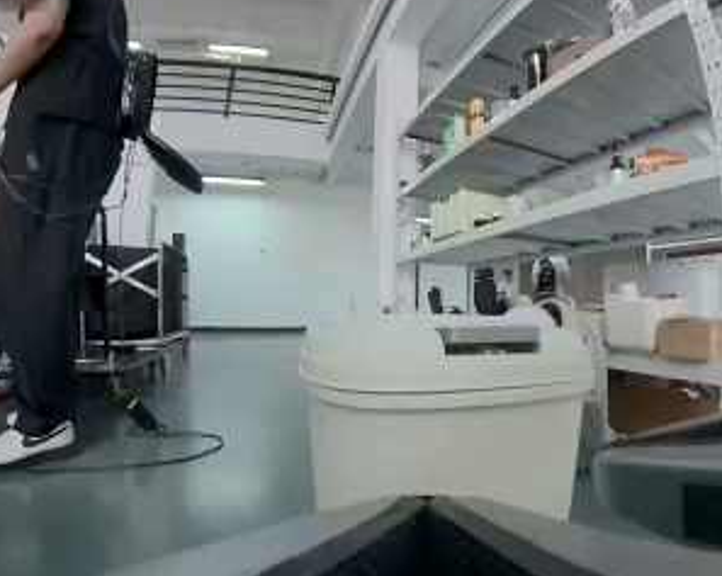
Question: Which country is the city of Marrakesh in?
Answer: Marrakesh is in Morocco.

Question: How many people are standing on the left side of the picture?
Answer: One

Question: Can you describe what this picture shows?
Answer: A large indoor workspace with a pale lidded container in front, metal shelves of assorted items on the right, and someone in dark clothes on the left.

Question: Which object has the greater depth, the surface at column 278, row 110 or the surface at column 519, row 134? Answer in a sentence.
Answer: Seen from the camera, of the surface at column 278, row 110 and the surface at column 519, row 134 the further one is the surface at column 278, row 110.

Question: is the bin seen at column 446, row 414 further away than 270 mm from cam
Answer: no

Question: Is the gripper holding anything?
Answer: No, the gripper does not appear to be holding anything.

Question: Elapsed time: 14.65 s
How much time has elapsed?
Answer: The elapsed time is 14.65 s.

